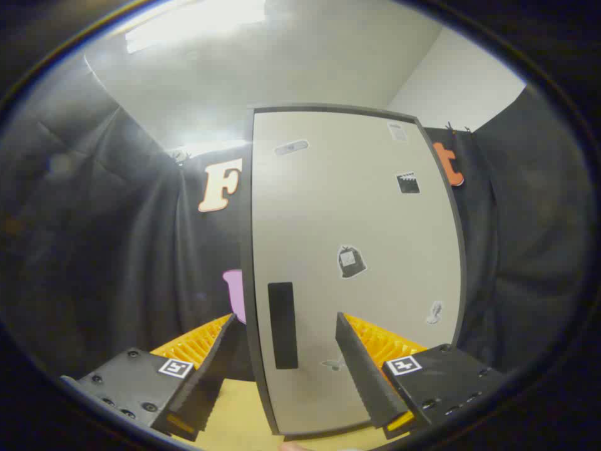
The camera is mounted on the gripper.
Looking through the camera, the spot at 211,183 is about 928 mm away.
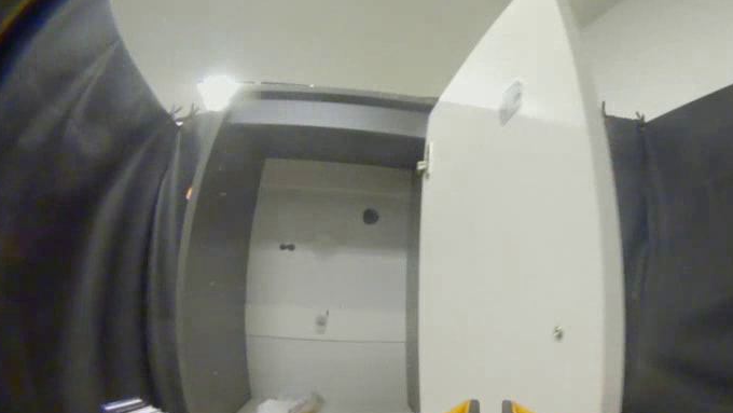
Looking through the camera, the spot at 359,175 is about 760 mm away.
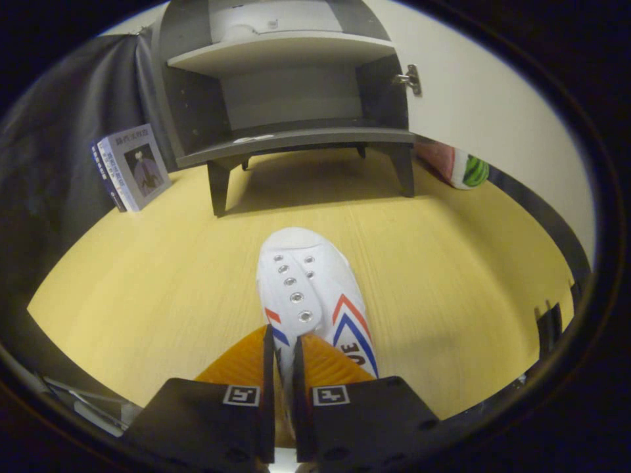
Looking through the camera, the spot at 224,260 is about 248 mm away.
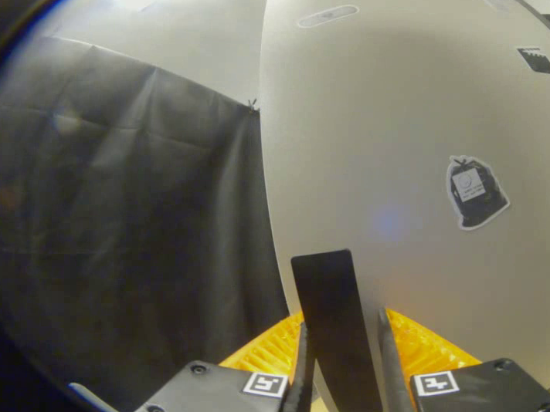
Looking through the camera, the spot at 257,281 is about 840 mm away.
